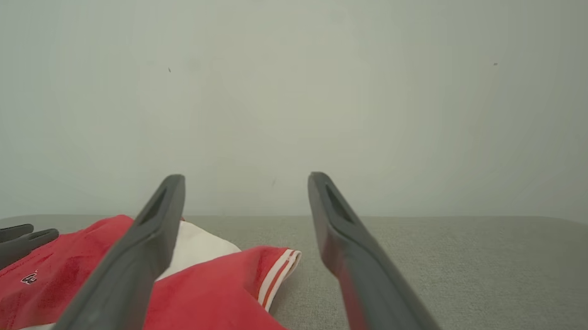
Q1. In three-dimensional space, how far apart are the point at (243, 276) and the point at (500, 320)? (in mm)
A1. Roughly 234 mm

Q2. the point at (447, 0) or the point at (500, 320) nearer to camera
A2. The point at (500, 320)

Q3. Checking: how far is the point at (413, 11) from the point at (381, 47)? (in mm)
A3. Roughly 71 mm

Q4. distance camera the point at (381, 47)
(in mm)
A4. Roughly 552 mm

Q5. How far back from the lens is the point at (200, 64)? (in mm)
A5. Roughly 589 mm

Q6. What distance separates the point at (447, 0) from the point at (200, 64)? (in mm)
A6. Roughly 435 mm

